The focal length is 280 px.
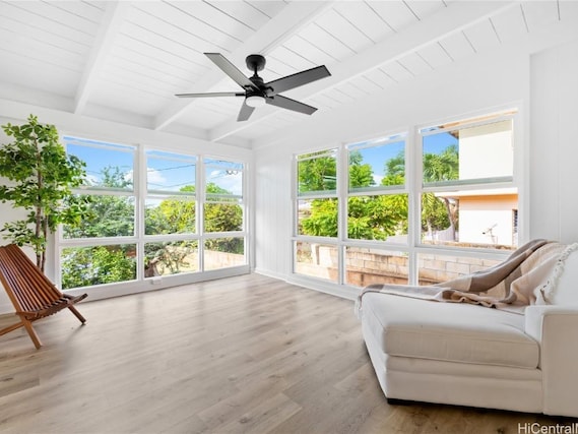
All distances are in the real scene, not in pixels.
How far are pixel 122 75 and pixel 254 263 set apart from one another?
371 centimetres

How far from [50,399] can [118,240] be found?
2.63 m

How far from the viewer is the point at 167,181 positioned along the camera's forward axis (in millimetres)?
4513

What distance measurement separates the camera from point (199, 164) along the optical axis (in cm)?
486

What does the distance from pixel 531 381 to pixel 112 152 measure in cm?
489

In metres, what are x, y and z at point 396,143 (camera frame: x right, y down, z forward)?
(1.34, -0.92, 3.62)

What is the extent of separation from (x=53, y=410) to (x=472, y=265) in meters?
3.67

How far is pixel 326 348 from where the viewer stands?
2420 millimetres

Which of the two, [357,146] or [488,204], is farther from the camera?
[357,146]

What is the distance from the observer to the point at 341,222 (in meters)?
4.19

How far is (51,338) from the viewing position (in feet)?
8.16

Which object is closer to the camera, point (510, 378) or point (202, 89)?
point (510, 378)

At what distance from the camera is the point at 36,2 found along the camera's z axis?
2.01 m

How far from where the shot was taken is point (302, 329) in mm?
2804

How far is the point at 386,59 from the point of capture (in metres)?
2.58

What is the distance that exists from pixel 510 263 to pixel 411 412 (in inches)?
59.6

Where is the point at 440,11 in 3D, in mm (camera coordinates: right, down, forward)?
(1173, -1599, 2261)

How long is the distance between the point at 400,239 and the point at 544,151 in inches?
61.8

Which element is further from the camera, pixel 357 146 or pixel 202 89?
pixel 357 146

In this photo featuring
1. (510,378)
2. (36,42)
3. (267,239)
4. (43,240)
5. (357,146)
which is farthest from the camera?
(267,239)

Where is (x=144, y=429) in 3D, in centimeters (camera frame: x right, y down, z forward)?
(-77, 112, 146)

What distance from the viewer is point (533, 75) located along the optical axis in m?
2.64

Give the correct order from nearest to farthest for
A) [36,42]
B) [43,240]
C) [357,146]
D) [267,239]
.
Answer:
1. [36,42]
2. [43,240]
3. [357,146]
4. [267,239]
